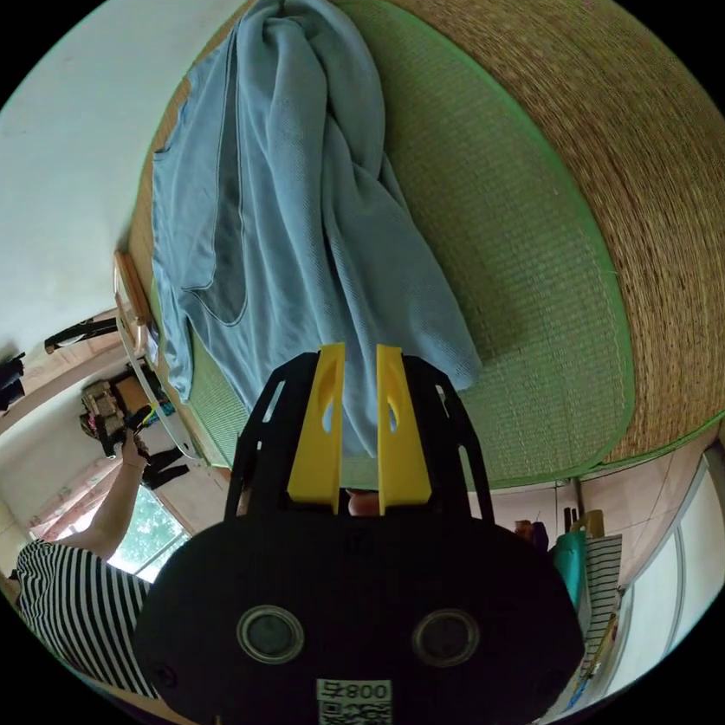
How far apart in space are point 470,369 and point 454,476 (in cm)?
13.1

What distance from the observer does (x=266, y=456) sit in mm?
69

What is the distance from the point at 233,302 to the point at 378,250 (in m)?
0.260

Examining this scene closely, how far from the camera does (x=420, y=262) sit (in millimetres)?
169

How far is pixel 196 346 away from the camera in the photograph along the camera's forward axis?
476mm

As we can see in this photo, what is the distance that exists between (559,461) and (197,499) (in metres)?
3.149

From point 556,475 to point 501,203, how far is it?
257mm

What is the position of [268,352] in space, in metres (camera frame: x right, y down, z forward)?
(-0.131, -0.013, 0.326)

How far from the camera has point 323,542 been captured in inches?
1.78

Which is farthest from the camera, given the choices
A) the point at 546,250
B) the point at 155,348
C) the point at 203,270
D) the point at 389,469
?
the point at 155,348

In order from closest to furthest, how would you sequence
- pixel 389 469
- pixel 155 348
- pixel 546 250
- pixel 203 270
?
1. pixel 389 469
2. pixel 546 250
3. pixel 203 270
4. pixel 155 348

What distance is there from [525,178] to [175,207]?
1.728 feet

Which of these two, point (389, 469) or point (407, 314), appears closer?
point (389, 469)

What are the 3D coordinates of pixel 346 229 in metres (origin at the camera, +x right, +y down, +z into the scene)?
(-0.013, -0.100, 0.166)

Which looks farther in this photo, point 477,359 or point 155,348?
point 155,348

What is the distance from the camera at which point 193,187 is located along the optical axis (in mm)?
273

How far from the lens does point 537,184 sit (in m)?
0.117

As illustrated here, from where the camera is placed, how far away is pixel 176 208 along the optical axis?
0.314 metres

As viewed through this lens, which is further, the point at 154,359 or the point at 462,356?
the point at 154,359

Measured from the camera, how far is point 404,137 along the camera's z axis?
0.471 ft

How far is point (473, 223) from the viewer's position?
0.153 metres

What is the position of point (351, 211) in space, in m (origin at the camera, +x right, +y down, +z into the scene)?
(-0.009, -0.112, 0.161)

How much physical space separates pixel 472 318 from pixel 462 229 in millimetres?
71
